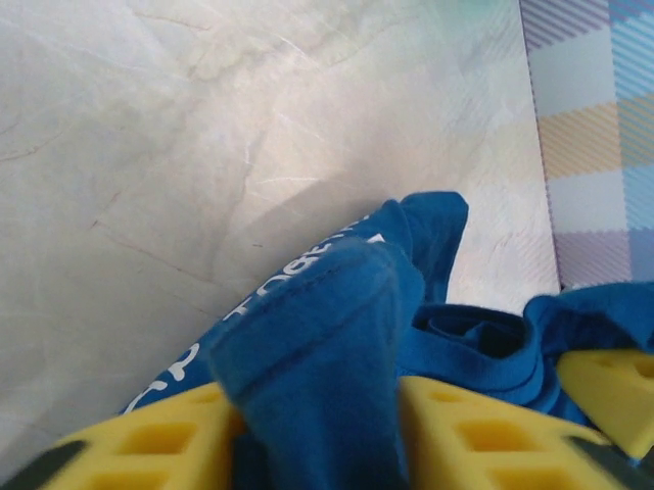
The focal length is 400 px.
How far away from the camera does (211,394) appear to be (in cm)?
8.0

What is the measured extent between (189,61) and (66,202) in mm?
64

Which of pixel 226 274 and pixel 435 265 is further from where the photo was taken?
pixel 435 265

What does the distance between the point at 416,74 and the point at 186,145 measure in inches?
7.14

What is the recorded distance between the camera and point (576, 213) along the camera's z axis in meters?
0.569

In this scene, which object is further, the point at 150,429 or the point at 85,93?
the point at 85,93

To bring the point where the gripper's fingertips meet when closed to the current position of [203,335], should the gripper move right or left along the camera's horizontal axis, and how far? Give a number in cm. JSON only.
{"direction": "left", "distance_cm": 4.1}

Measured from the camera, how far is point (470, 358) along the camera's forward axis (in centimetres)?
14.5

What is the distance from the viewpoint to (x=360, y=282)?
67 millimetres

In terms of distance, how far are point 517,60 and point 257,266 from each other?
0.423 meters

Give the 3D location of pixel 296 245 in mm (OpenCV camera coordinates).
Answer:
(-10, 0, 173)

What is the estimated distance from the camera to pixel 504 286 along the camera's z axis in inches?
14.84

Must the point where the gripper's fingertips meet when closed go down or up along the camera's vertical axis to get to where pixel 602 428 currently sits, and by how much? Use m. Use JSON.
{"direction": "down", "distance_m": 0.034}

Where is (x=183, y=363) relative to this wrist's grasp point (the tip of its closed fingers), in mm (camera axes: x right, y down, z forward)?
(-43, 1, 29)

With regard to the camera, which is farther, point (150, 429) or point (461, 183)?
point (461, 183)

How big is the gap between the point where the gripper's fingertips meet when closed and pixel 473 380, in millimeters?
75

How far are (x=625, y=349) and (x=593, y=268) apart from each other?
526 millimetres

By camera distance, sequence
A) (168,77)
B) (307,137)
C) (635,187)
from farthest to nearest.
(635,187), (307,137), (168,77)

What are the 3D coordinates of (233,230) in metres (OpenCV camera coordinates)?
(-0.033, -0.006, 0.149)

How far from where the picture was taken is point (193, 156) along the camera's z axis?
0.137 metres

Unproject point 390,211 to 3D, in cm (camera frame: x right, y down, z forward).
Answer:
(3.1, -1.6, 18.1)

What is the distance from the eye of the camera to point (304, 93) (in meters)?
0.179

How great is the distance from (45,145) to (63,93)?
0.016 meters

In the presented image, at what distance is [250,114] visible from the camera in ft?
0.514

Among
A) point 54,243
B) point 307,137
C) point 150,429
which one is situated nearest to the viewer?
point 150,429

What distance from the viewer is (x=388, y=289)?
70mm
